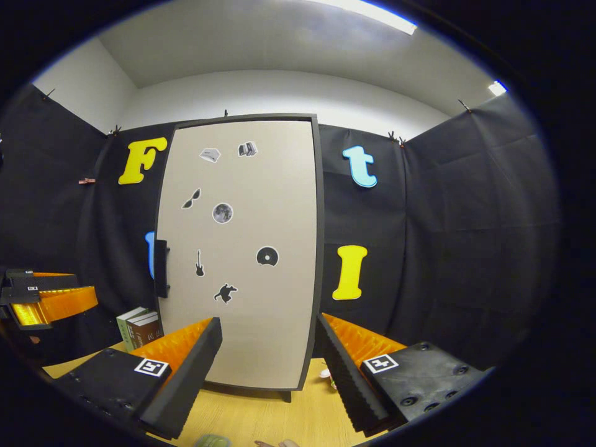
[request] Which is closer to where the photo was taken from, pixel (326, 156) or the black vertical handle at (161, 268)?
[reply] The black vertical handle at (161, 268)
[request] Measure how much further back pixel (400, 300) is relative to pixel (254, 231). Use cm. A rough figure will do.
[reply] 46 centimetres
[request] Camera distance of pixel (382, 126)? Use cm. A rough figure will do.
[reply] 102 centimetres
